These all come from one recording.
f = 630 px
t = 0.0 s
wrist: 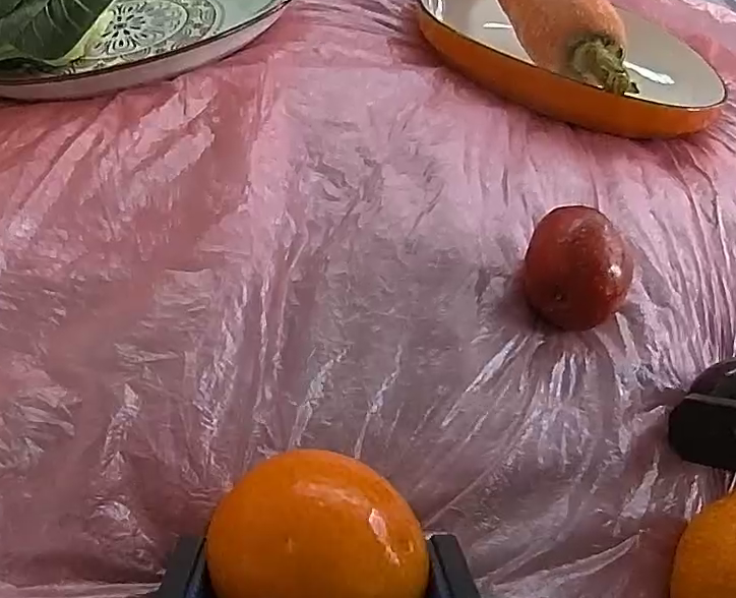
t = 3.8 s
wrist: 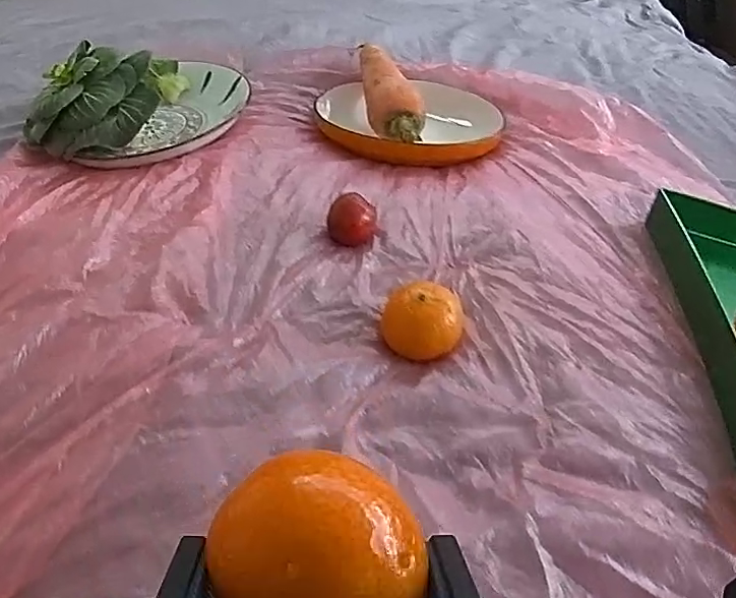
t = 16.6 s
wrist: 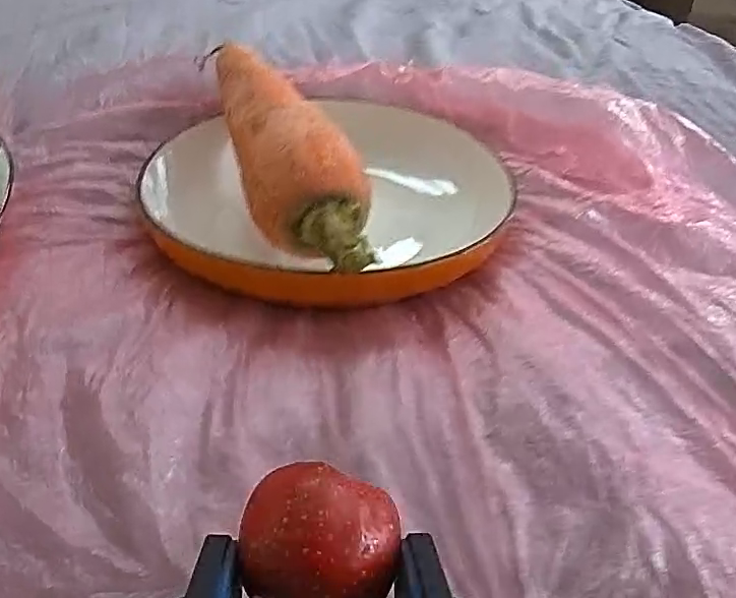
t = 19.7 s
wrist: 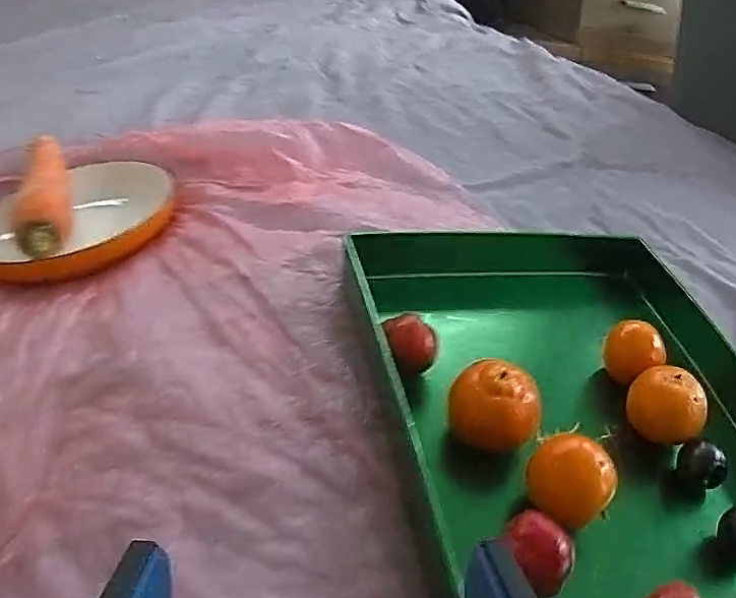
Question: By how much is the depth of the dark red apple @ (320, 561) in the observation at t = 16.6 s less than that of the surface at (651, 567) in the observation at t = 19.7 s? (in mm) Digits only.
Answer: 148

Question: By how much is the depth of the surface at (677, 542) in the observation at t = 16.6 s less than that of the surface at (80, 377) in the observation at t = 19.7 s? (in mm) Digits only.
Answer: 148

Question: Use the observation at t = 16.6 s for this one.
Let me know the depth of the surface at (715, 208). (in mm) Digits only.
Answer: 325

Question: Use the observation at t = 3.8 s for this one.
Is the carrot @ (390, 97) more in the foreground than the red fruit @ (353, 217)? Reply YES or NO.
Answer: NO

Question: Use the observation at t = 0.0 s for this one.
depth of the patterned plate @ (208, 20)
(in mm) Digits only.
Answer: 296

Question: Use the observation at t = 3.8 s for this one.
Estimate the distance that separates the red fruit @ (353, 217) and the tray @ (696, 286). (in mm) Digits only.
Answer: 234

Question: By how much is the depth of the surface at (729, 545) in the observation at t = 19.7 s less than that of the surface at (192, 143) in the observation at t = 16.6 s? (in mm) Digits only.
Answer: 56

